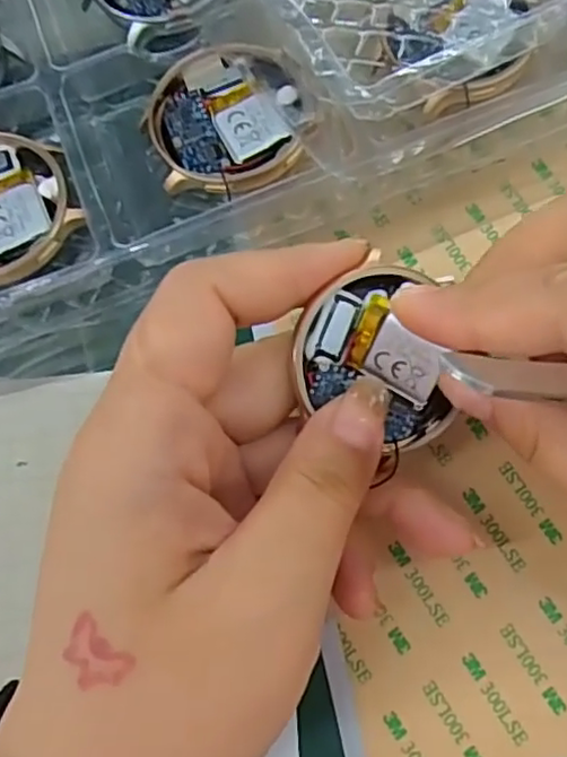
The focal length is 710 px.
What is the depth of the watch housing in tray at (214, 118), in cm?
20.1
